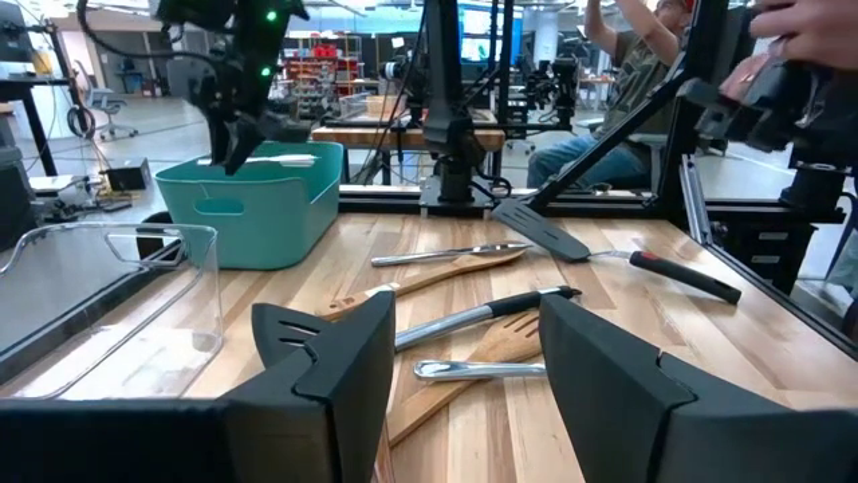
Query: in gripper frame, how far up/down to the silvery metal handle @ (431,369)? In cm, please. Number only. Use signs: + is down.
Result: 16.0
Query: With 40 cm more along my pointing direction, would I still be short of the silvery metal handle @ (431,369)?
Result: no
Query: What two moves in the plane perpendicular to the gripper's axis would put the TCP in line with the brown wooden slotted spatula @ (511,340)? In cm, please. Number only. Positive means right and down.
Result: [6.1, 16.0]
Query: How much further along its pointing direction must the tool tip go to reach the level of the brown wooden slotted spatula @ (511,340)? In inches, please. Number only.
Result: 9.7
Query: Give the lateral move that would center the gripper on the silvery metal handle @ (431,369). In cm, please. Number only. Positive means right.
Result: -1.2
